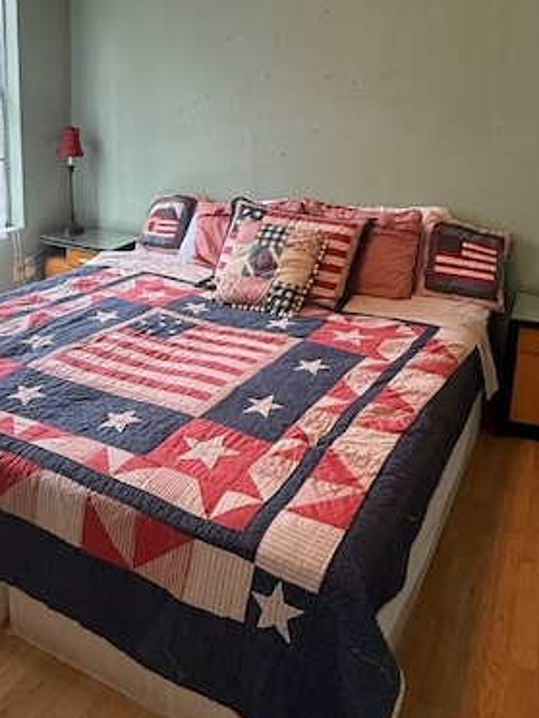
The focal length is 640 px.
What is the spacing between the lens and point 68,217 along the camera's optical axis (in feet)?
13.0

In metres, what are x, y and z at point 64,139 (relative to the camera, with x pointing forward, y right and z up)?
(3.54, -1.19, 1.29)

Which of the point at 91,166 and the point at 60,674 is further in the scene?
the point at 91,166

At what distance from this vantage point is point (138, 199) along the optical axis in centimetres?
375

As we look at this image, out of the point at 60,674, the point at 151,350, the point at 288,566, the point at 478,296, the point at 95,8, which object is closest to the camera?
the point at 288,566

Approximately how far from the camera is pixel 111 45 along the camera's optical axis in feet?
11.4

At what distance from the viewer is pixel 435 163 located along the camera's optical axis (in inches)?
117

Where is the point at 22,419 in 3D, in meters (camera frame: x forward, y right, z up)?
(1.82, -0.67, -0.14)

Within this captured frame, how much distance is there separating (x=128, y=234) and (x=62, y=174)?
56 centimetres

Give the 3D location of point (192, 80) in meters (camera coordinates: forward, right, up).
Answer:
(3.33, -0.43, 1.57)

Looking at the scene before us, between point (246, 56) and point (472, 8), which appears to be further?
point (246, 56)

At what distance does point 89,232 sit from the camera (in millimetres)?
3908

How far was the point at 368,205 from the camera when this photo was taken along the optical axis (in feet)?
10.4

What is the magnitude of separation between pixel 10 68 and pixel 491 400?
9.95ft

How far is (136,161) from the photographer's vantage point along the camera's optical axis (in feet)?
12.0

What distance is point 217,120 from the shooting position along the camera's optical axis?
11.0 feet

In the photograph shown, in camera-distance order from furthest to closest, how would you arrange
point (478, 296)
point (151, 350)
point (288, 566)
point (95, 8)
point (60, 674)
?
point (95, 8) > point (478, 296) > point (151, 350) > point (60, 674) > point (288, 566)

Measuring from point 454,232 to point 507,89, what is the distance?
0.70m

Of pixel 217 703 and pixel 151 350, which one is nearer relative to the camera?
pixel 217 703

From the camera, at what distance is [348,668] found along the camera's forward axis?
4.56ft

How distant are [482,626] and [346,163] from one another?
209cm

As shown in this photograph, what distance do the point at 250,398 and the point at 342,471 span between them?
44 centimetres

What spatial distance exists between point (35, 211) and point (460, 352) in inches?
103
